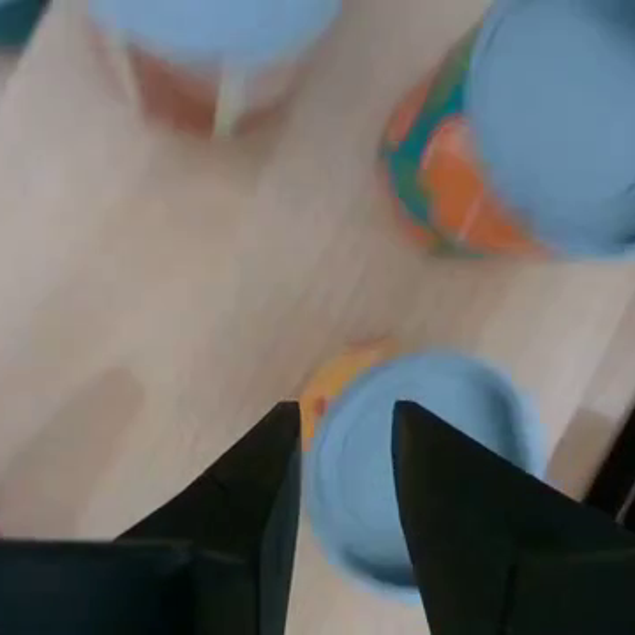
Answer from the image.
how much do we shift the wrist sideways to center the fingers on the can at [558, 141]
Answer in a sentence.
For the fingers to line up with the can at [558, 141], the hand should shift 0.049m right.

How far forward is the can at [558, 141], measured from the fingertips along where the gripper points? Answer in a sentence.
The approach depth from the fingertips to the can at [558, 141] is about 0.035m.

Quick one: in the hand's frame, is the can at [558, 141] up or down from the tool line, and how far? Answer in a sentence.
For the arm to point straight at the can at [558, 141], its up/down shift in the gripper's own frame is 0.050m up.

